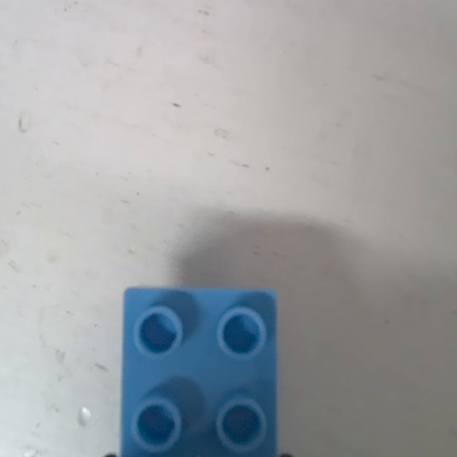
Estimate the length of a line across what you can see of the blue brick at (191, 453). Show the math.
Physical span ~ 3.0 cm
Opposite edges: (121, 453), (277, 455)
Span in the image = sqrt((277 - 121)**2 + (455 - 453)**2) = 156 px
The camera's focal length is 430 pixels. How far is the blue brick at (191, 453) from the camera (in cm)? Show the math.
Distance from the camera = focal length * physical span / span in the image = 430 * 3.0 / 156 = 8.3 cm
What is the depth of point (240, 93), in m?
0.12
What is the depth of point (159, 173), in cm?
12.1
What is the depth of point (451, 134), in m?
0.12
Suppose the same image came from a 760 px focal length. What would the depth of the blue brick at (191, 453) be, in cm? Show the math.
Distance from the camera = focal length * physical span / span in the image = 760 * 3.0 / 156 = 14.6 cm
